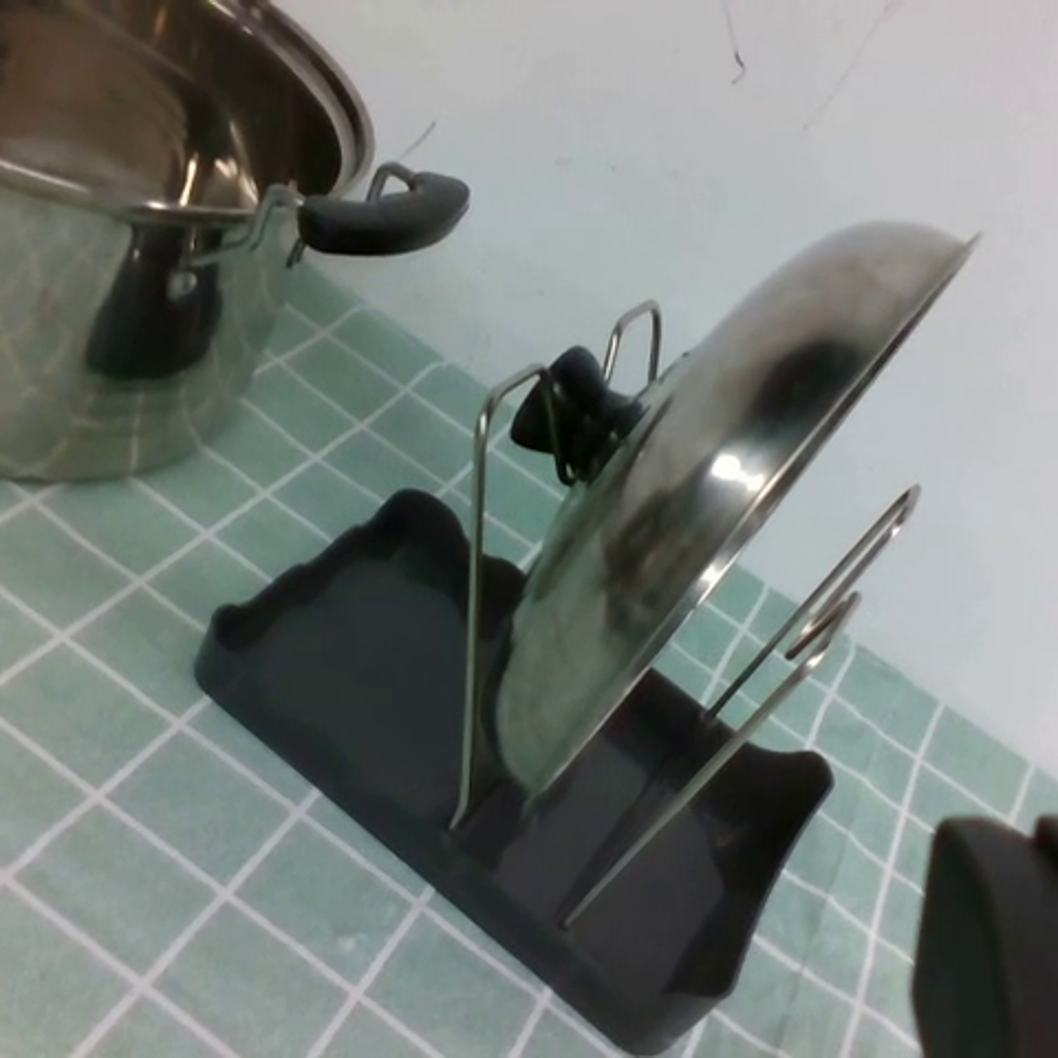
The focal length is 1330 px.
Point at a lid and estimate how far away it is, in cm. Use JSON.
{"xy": [719, 510], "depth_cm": 31.0}
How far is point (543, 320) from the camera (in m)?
0.631
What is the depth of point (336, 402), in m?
0.588
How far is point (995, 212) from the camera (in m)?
0.520
